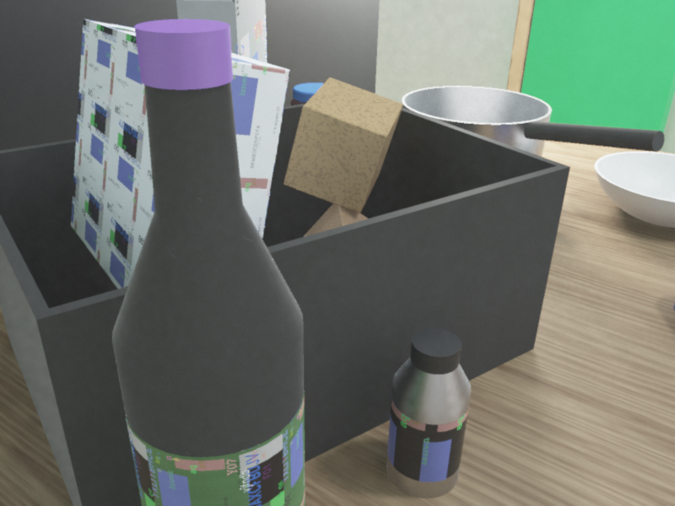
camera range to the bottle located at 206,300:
221mm
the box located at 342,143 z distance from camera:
503mm
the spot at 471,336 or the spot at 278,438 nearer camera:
the spot at 278,438
